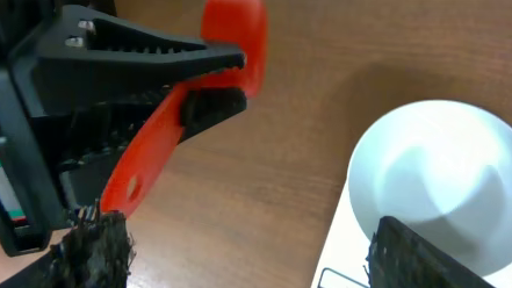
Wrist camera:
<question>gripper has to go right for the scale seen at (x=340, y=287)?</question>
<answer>Yes.</answer>
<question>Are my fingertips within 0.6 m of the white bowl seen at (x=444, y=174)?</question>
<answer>Yes.</answer>
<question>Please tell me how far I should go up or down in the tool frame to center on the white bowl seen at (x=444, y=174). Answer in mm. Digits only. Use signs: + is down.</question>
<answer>105</answer>
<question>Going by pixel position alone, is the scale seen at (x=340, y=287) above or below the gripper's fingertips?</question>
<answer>Below.</answer>
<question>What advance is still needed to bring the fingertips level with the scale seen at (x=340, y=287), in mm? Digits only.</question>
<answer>146</answer>
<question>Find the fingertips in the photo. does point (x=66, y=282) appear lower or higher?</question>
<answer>Lower.</answer>
